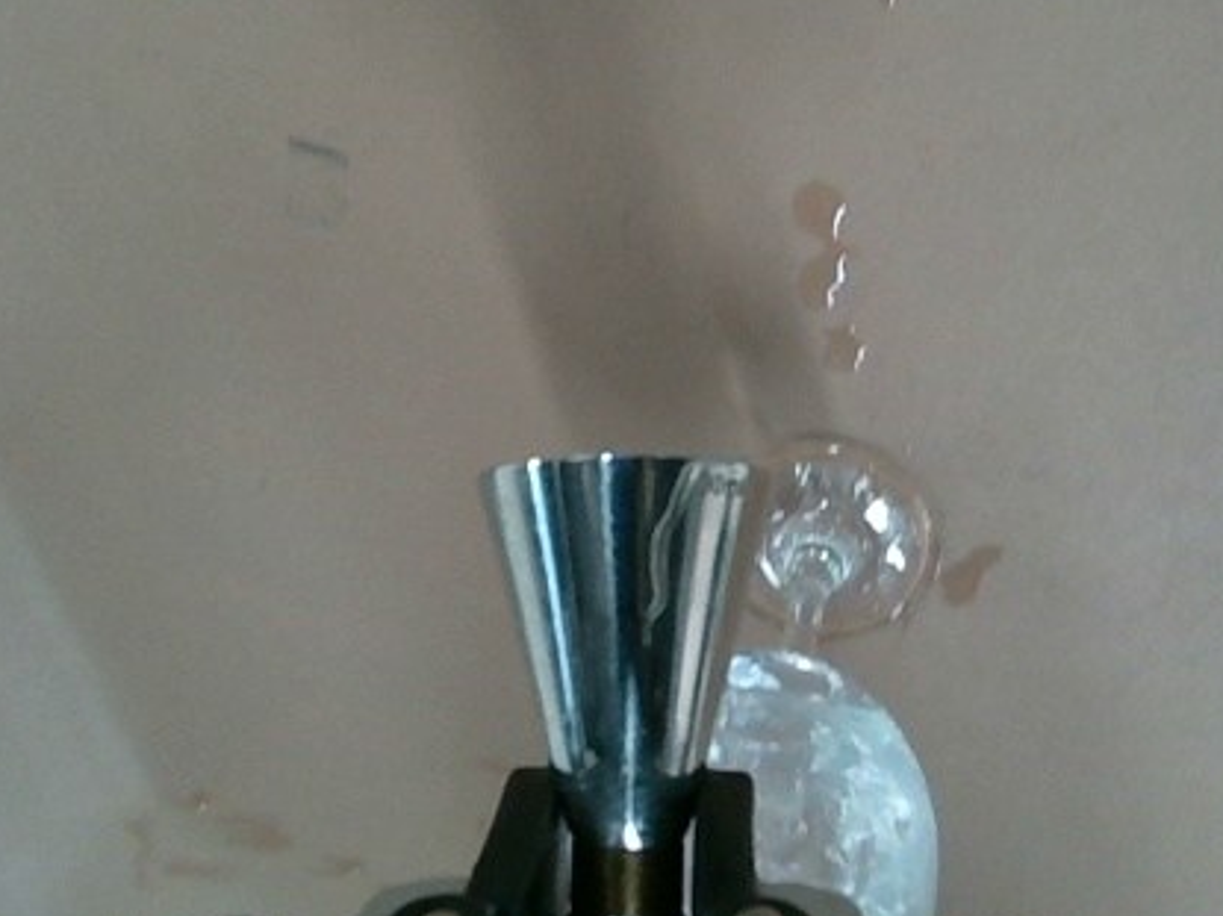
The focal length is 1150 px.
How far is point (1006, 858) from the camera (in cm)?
39.5
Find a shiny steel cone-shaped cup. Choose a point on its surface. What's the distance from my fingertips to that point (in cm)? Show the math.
Where the fingertips would meet: pixel (627, 883), depth ~ 16.4 cm
Shiny steel cone-shaped cup: pixel (620, 543), depth ~ 14.3 cm
Ahead = object depth - fingertip depth = 14.3 - 16.4 = -2.1 cm
Right of the fingertips ~ 0.1 cm
Down from the fingertips ~ -5.1 cm
Straight-line distance = sqrt(ahead**2 + right**2 + down**2) = sqrt((-2.1)**2 + 0.1**2 + (-5.1)**2) = 5.5 cm
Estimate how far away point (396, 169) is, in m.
0.343
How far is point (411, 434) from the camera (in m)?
0.378
